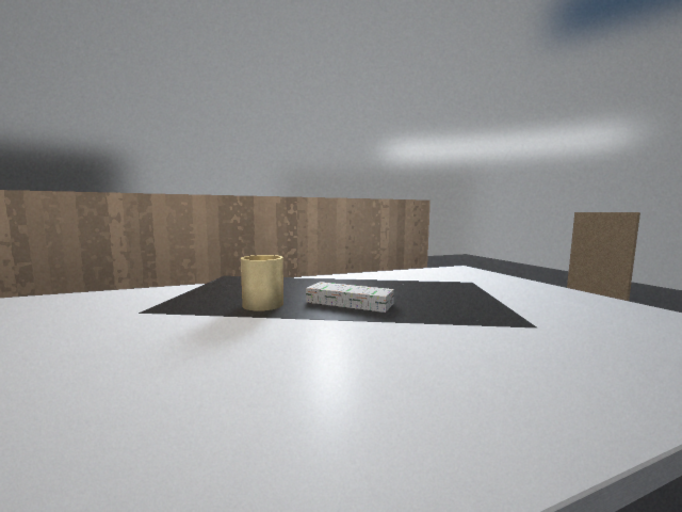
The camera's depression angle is 8°.
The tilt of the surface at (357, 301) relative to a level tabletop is 90°.
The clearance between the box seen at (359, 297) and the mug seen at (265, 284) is 2 inches.
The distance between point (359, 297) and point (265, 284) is 7 inches.
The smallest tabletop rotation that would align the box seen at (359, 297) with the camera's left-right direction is 23°.
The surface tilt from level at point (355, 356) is 0°.
